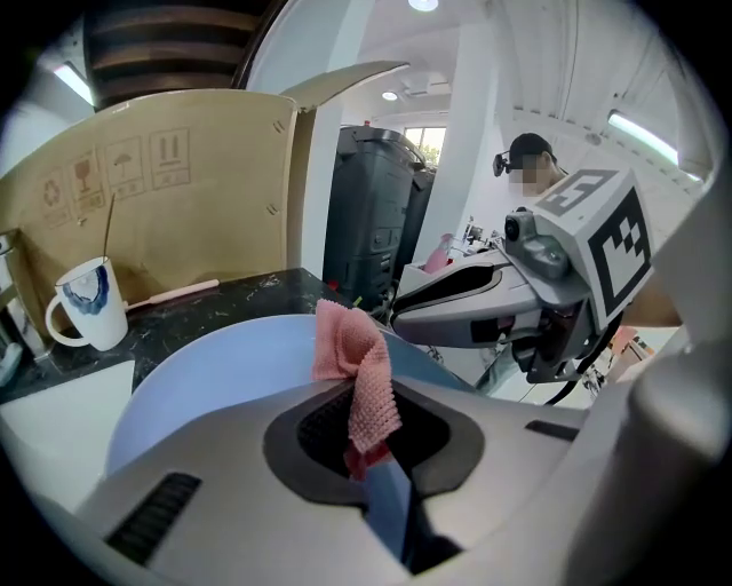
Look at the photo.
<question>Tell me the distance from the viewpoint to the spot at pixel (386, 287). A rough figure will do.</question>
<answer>Around 113 centimetres.</answer>
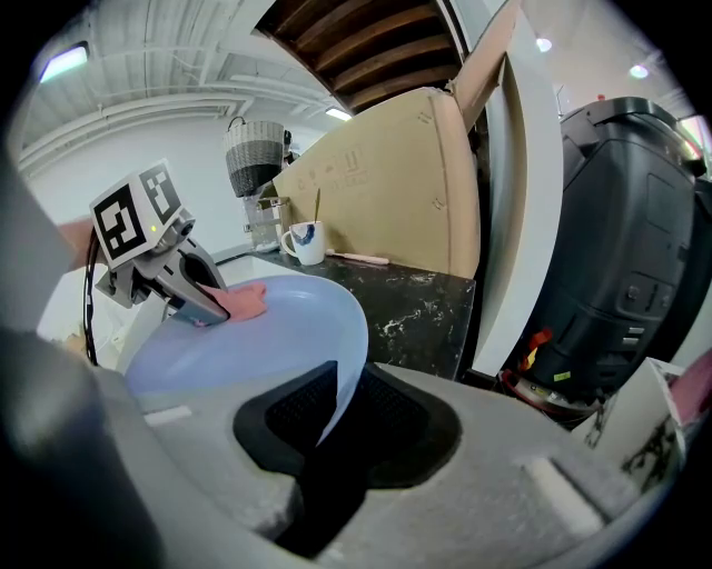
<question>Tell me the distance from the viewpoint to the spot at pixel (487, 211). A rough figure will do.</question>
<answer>Around 135 centimetres.</answer>
